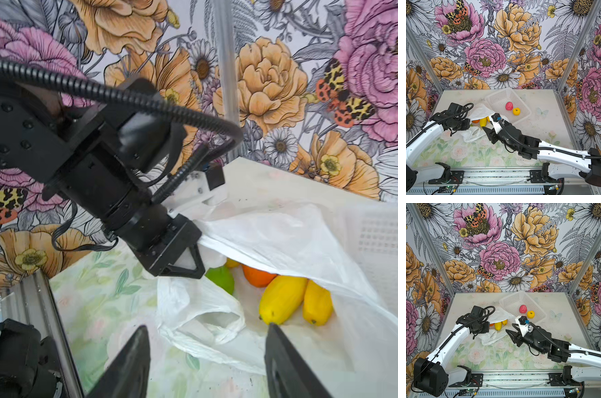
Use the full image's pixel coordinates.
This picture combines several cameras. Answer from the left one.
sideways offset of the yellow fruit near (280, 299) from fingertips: Right by 5 inches.
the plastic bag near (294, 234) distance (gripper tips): 8 inches.
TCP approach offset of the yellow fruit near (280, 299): 8 inches.
